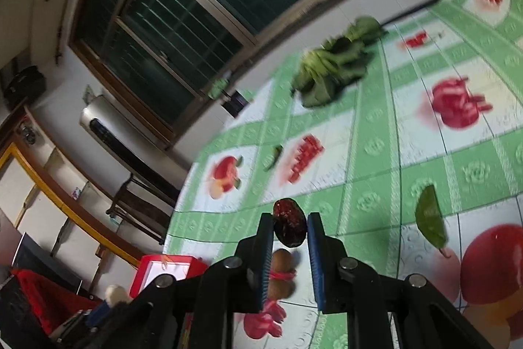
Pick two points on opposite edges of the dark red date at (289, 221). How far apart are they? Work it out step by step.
Physical span ≈ 3.0 cm
Opposite edges: (288, 197), (291, 247)
Span in the image = √((291 - 288)² + (247 - 197)²) = 50 px
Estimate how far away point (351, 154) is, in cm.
25.0
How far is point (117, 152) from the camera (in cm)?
152.7
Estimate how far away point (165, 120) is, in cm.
195.6
